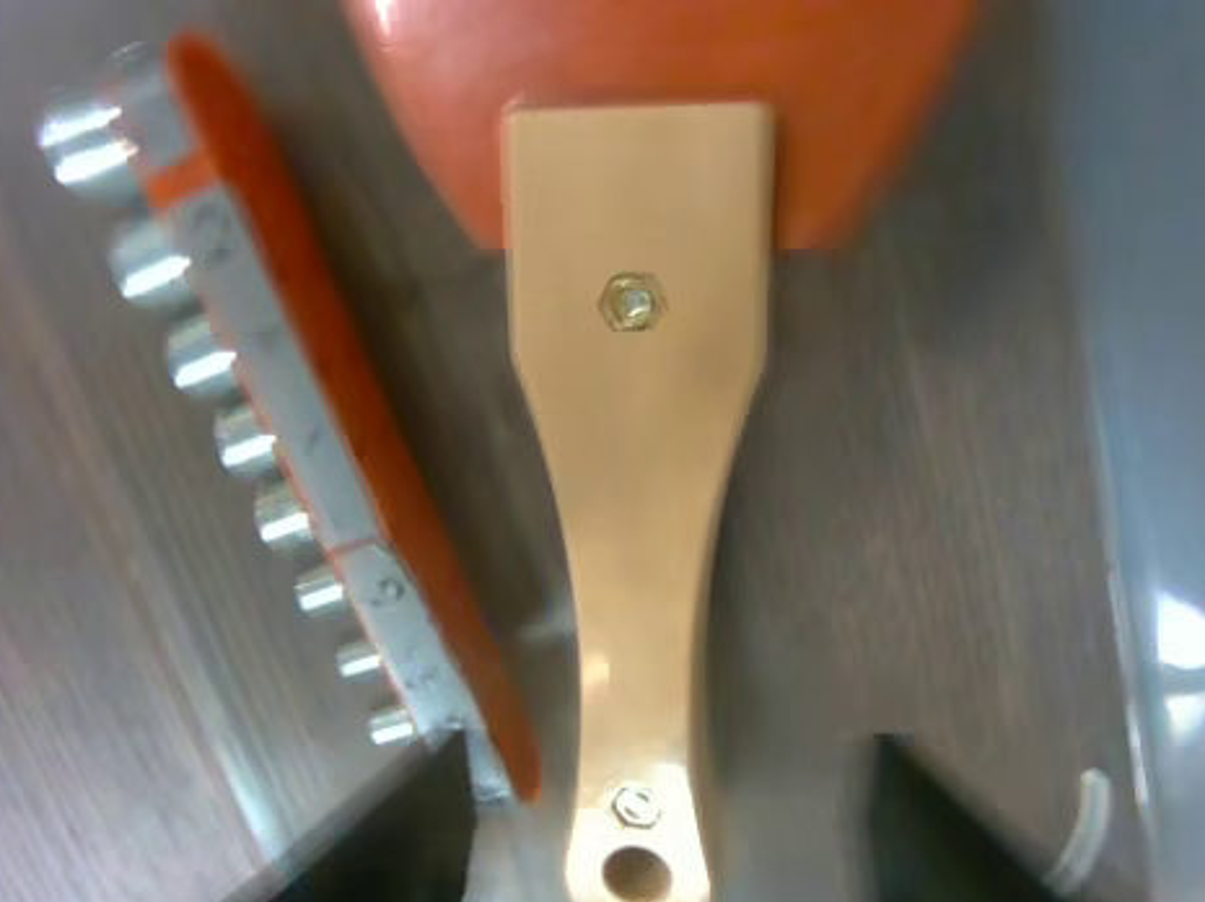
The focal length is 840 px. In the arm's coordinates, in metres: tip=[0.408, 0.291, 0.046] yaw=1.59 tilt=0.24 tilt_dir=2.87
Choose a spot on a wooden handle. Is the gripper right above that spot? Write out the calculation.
Wooden handle: pixel (651, 465)
Going straight down, the gripper lands at: (644, 662)
Gap right in the picture ≈ 0.001 m
Gap up in the picture ≈ 0.029 m
Picture right, in the arm's axes = (cos(yaw), sin(yaw)) = (cos(1.59), sin(1.59)) = (-0.019, 1.000)
Picture up, in the arm's axes = (-sin(yaw), cos(yaw)) = (-1.000, -0.019)
Move = gap right × picture right + gap up × picture up = 0.001 × (-0.019, 1.000) + 0.029 × (-1.000, -0.019) = (-0.029, 0.000) m
Target = tip + move = (0.408, 0.291) + (-0.029, 0.000) = (0.379, 0.291) m
Length of the move = √((-0.029)² + 0.000²) = 0.029 m
Lined up (within 0.02 m)? 0.029 ≥ 0.02, so no
